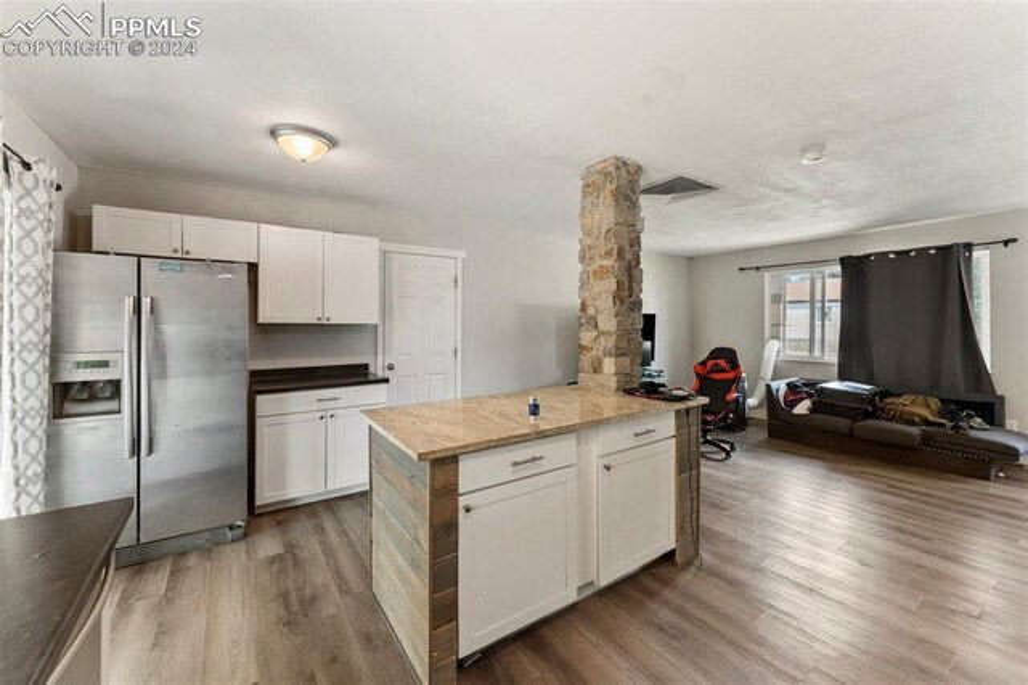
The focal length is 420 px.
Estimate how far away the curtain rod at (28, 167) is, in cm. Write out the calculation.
Edge pixels: (3, 157), (62, 188)
Real size ≈ 30.9 cm
Size in the image = sqrt((62 - 3)^2 + (188 - 157)^2) = 67 px
Distance from the camera = focal length * real size / size in the image = 420 * 30.9 / 67 = 193.7 cm
